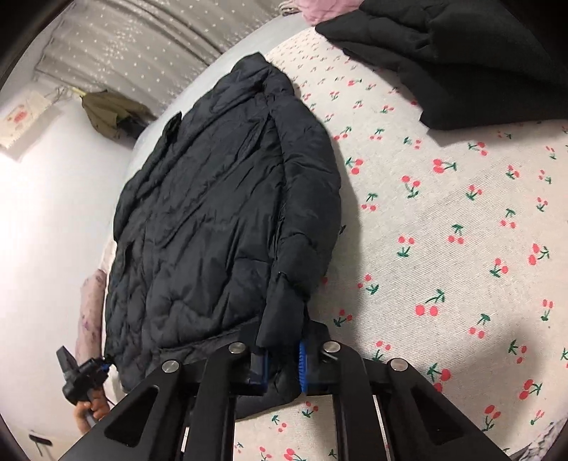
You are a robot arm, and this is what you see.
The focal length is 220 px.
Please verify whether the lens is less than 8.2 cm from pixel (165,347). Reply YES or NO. NO
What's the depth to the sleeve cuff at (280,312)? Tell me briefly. The sleeve cuff at (280,312) sits about 9.2 cm away.
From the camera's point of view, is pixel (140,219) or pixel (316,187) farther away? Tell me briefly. Pixel (140,219) is the more distant one.
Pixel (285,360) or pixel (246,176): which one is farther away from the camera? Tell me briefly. Pixel (246,176), I'd say.
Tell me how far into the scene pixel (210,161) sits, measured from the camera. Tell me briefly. It's roughly 23.9 cm from the lens.
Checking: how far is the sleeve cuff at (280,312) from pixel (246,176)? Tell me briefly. approx 13.5 cm
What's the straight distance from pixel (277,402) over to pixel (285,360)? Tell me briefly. Roughly 3.8 cm.
